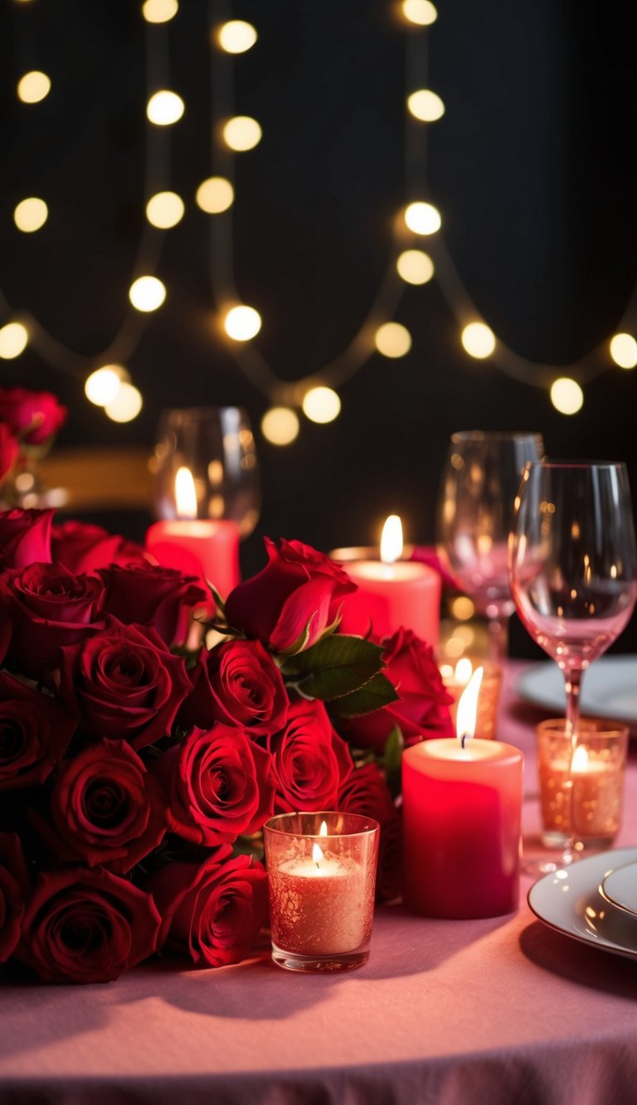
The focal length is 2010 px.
### How far is the clear glass votive holder at (x=321, y=889) from me, looking through this camera? A rough figure will do. Write numbers in words.
one thousand twenty-eight millimetres

### How far is the surface at (x=148, y=775) from me, looking through this camera? A rough figure will do. Write numbers in words.
one thousand thirty-two millimetres

### How far is the red rose at (x=86, y=926) from me, looking through this camera? A rough figure will do. Write numbers in words.
one thousand twenty-four millimetres

### How far is the red rose bud at (x=289, y=597) from me, looking through this camera? A rough figure will do. Write numbers in words.
one thousand ninety-four millimetres

### How far is the empty wine glass at (x=484, y=518) from me, looking through this camera? A rough figure will do. Write numbers in words.
one thousand five hundred one millimetres

